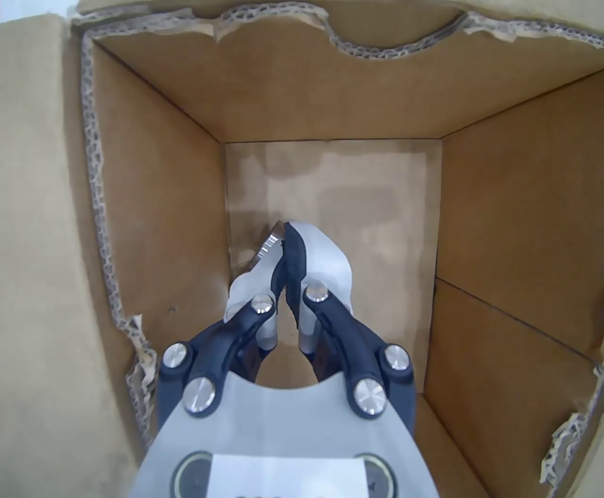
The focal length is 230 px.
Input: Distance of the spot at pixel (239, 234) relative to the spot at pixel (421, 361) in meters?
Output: About 0.24 m.
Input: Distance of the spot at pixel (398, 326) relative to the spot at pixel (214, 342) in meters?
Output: About 0.22 m.
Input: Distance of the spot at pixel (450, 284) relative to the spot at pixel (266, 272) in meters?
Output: About 0.17 m.
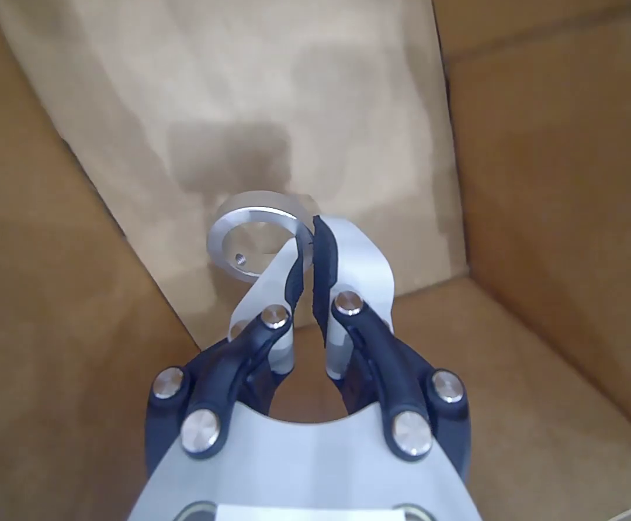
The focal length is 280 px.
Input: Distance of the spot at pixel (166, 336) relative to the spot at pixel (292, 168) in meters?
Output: About 0.14 m.
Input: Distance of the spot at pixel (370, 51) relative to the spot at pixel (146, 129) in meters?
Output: About 0.13 m.
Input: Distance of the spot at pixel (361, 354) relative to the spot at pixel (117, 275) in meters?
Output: About 0.15 m.
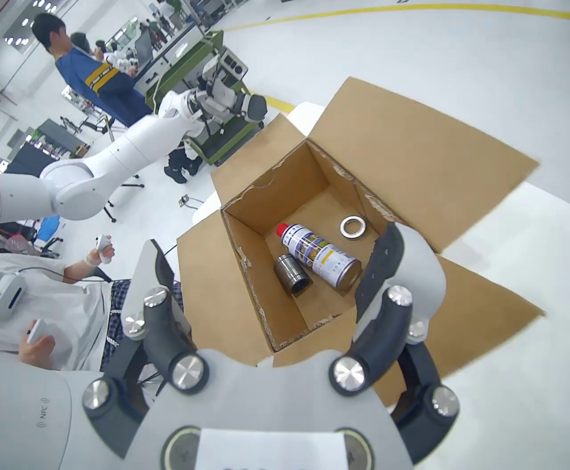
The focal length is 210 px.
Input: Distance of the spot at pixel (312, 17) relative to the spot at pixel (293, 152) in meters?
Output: About 3.38 m.
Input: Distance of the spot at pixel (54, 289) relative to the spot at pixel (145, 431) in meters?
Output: About 1.07 m.
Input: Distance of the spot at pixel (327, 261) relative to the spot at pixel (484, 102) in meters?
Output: About 1.53 m.
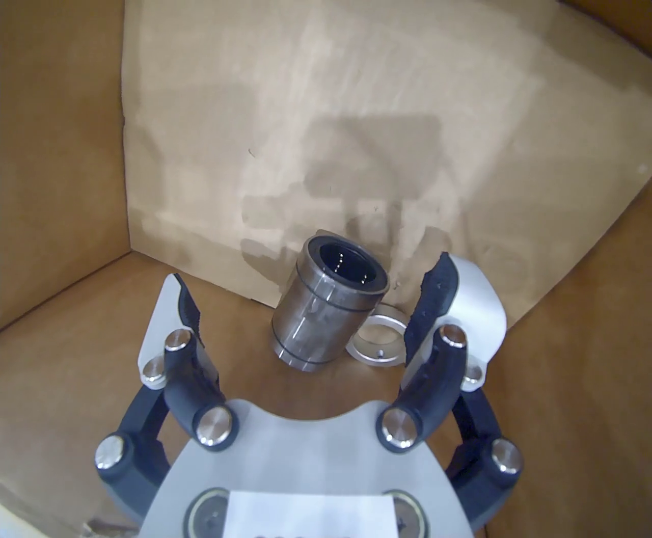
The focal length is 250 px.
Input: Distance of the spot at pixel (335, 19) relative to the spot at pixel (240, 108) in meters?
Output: About 0.06 m.
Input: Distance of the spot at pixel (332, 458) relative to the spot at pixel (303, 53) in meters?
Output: About 0.15 m.
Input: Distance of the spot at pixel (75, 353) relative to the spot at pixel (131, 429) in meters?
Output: About 0.11 m.
